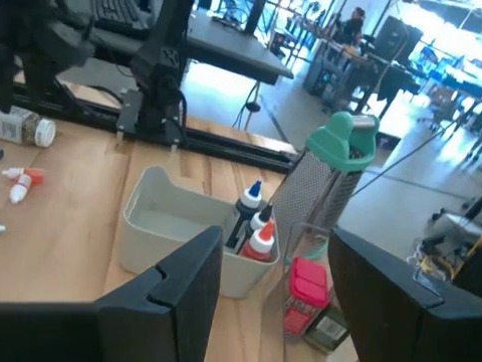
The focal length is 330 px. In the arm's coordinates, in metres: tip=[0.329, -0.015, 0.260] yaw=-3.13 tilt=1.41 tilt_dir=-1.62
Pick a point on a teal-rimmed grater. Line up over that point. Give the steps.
Teal-rimmed grater: at (310, 197)
Spot straight below the gripper: below the image
Gap right in the image ≈ 0.145 m
Gap up in the image ≈ 0.330 m
Image right, in the arm's axes = (cos(yaw), sin(yaw)) = (cos(-3.13), sin(-3.13)) = (-1.000, -0.012)
Image up, in the arm's axes = (-sin(yaw), cos(yaw)) = (0.012, -1.000)
Move = gap right × image right + gap up × image up = 0.145 × (-1.000, -0.012) + 0.330 × (0.012, -1.000) = (-0.141, -0.332) m
Target = tip + move = (0.329, -0.015) + (-0.141, -0.332) = (0.188, -0.347) m
Length of the move = √((-0.141)² + (-0.332)²) = 0.361 m
Lined up to begin with (within 0.02 m)? 0.361 ≥ 0.02, so no
